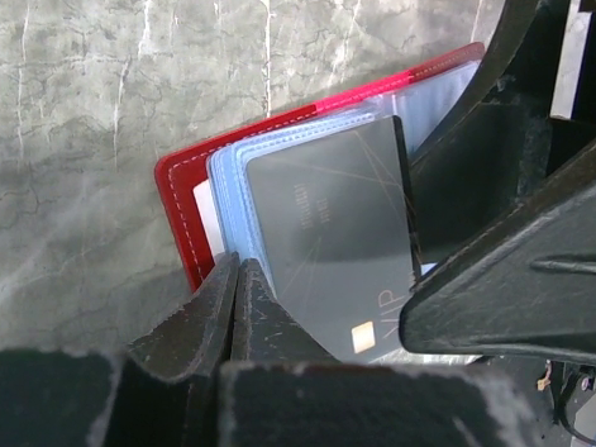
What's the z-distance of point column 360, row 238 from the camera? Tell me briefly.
Close to 17 cm.
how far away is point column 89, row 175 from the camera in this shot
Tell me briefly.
Around 12 cm.
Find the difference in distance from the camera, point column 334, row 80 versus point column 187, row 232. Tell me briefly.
Close to 4 cm.
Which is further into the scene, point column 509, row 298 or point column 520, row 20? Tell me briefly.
Point column 520, row 20, I'd say.
